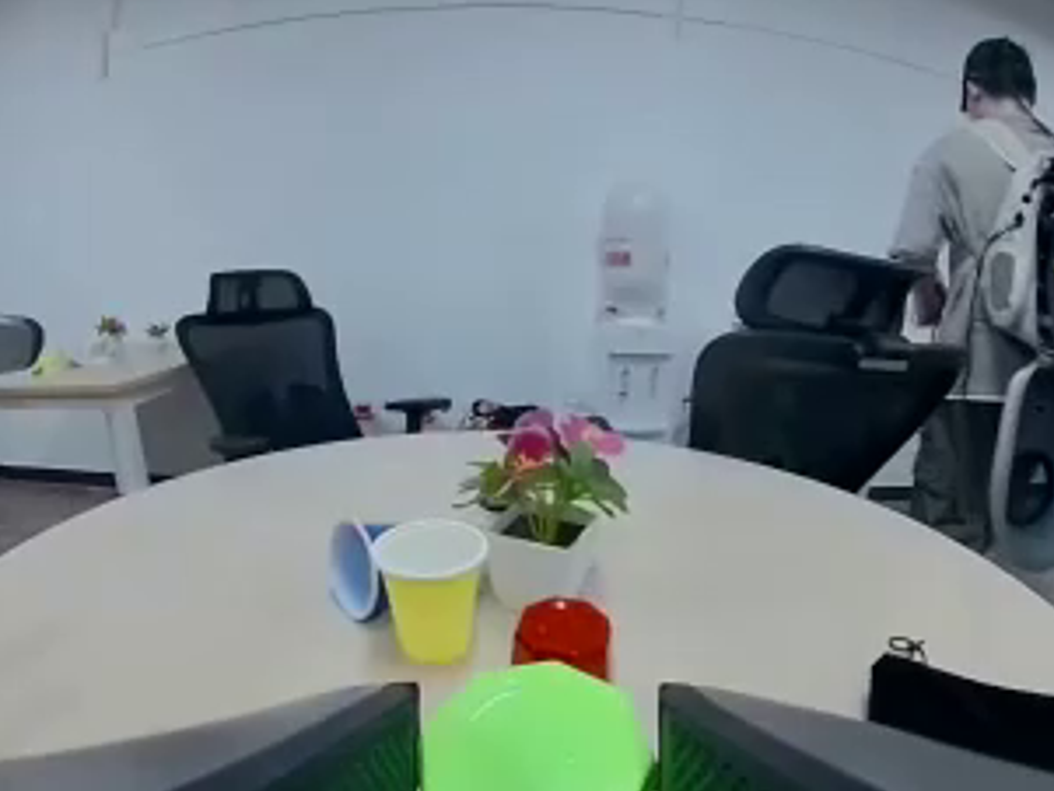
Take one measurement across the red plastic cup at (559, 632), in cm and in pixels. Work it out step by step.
True size ≈ 4.8 cm
Edges: (515, 624), (611, 643)
Size in pixels = √((611 − 515)² + (643 − 624)²) = 98 px
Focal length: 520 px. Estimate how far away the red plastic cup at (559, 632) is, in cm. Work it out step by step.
Depth = focal length × true size ÷ size in pixels = 520 × 4.8 ÷ 98 = 25.5 cm
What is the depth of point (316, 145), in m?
1.914
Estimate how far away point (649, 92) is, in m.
1.917
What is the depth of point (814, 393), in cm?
74.4
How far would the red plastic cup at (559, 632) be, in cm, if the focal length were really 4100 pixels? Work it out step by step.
Depth = focal length × true size ÷ size in pixels = 4100 × 4.8 ÷ 98 = 200.8 cm
